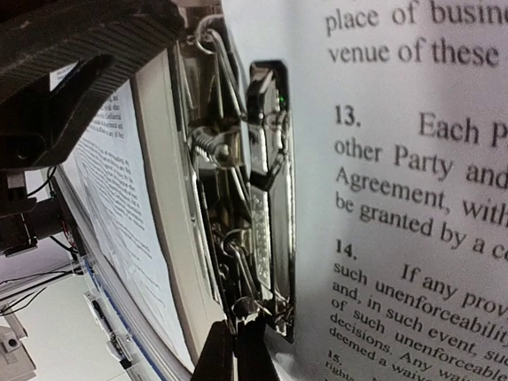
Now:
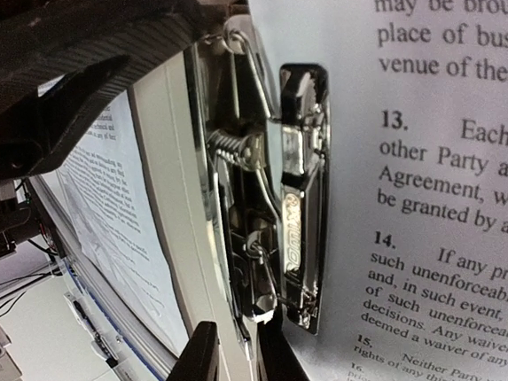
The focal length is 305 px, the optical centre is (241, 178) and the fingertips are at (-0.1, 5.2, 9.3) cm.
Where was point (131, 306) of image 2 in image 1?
[139, 304]
